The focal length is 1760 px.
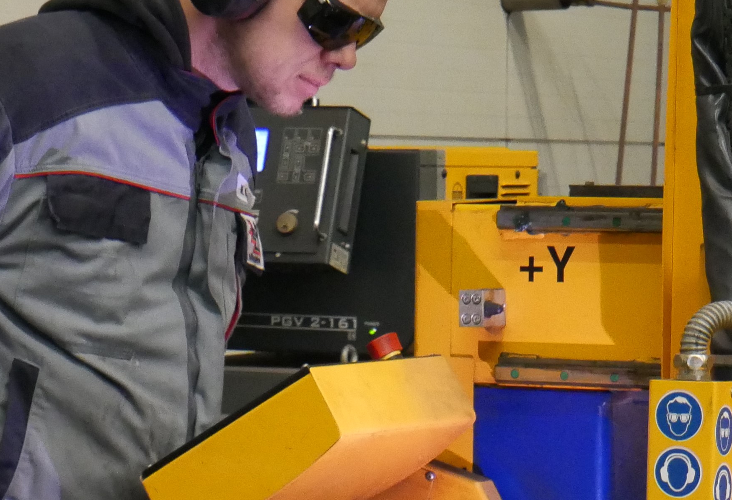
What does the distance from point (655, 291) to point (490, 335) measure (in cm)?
29

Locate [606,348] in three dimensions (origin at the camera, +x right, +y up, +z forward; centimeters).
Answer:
(36, -15, 262)

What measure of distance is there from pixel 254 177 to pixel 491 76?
3949 millimetres

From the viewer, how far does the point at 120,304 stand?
1.86 metres

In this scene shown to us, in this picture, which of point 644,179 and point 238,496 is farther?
point 644,179

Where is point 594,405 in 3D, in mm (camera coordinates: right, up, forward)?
(338, -231, 2597)

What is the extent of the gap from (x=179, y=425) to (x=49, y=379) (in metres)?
0.16

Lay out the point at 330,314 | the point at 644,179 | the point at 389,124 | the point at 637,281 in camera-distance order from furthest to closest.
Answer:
the point at 644,179
the point at 389,124
the point at 330,314
the point at 637,281

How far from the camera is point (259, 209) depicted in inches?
119

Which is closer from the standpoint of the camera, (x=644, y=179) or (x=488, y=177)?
(x=488, y=177)

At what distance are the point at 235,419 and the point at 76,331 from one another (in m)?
0.20

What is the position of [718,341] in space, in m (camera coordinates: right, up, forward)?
(0.43, -0.11, 2.15)

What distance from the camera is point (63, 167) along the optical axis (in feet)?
6.00

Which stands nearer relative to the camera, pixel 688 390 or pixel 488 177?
pixel 688 390

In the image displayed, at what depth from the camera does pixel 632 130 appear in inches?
294

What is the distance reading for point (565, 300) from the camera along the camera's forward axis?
2.65 m

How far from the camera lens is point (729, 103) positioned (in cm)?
216

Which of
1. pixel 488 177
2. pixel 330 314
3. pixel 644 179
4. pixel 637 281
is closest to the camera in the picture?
pixel 637 281

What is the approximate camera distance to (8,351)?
1.83 m

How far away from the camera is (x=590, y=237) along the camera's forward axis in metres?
2.61

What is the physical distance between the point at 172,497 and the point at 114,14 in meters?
0.54

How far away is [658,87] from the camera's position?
571 centimetres

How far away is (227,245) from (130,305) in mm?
183
